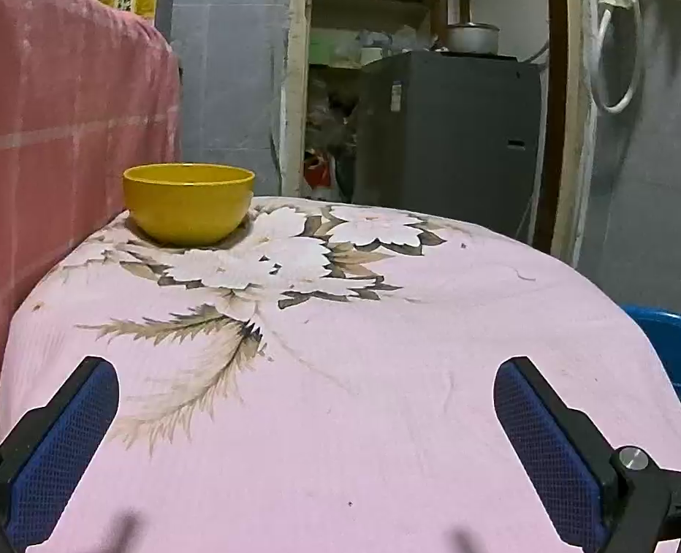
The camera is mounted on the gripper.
Weighing the yellow bowl at (188, 212) against the pink floral tablecloth at (373, 435) for camera distance, the nearer is the pink floral tablecloth.
Comparing how far pixel (204, 445) and pixel (124, 242) are from the camera, the nearer is pixel (204, 445).
A string stretched from the yellow bowl at (188, 212) to the pink floral tablecloth at (373, 435) would measure 286 mm.
The depth at pixel (527, 164) is 1366 mm.
The distance from the camera to pixel (245, 480) is 153 mm.
The straight-line distance between pixel (124, 242) and pixel (527, 164) is 1329 mm.
In camera coordinates, pixel (358, 128) has a depth of 1680 mm.
